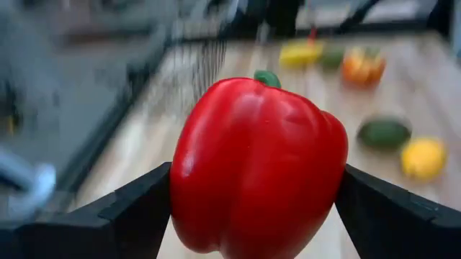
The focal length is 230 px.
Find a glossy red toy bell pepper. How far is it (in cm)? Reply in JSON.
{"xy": [259, 165], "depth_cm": 8.3}
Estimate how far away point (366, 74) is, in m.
0.458
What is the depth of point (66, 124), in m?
2.058
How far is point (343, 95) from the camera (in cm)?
49.2
